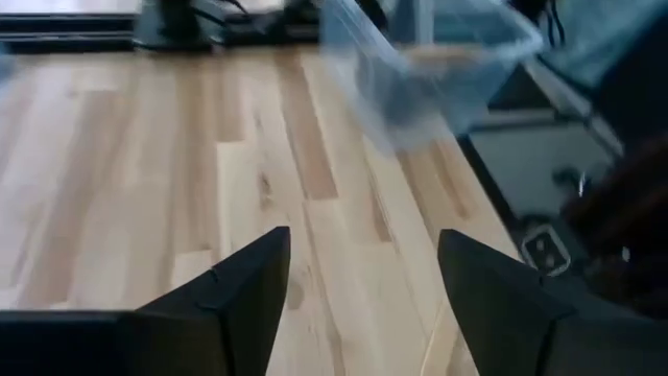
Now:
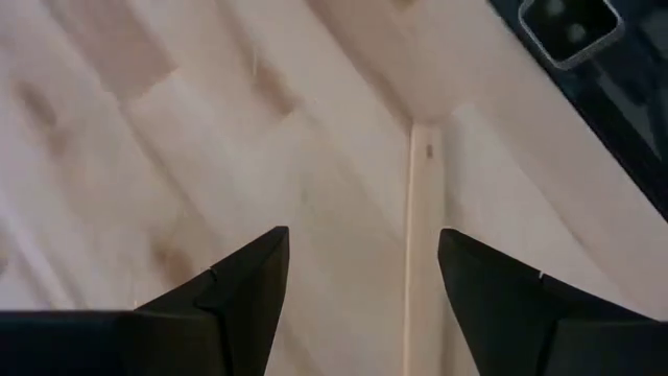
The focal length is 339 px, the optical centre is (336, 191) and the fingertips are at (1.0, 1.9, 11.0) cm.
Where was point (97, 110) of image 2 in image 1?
[292, 198]
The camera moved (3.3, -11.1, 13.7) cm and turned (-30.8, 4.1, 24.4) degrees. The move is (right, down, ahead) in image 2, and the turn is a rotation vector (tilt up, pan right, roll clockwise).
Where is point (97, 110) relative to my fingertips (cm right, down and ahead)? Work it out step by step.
Match in image 1: (292, 198)
Lens distortion: small
Without the rotation = (292, 198) rotated by (30.8, -4.1, -24.4) degrees = (225, 31)
Shift in x = 225 - 97 = 128 px
Pixels from centre = 225 - 336 = -111 px
Depth = (focal length · move right - pixels from centre · move ahead) / shift = (339 · 3.3 - (-111) · 13.7) / 128 = (1118.7 - (-1520.7)) / 128 = 2639.4 / 128 = 20.6 cm
Right of the camera ≈ -14.7 cm
Down from the camera ≈ -5.0 cm
From the fingertips = (right, down, depth) - fingertips = (-14.7, -5.0, 20.6) - (1.0, 1.9, 11.0) = (-15.7, -6.9, 9.6) cm
Between the fingers? no
